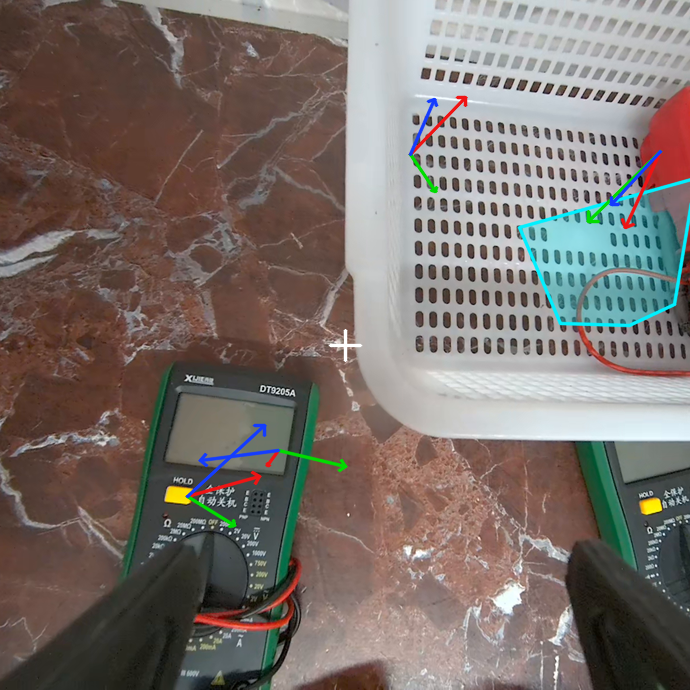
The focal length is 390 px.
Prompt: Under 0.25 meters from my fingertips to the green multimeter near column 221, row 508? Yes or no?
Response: Yes

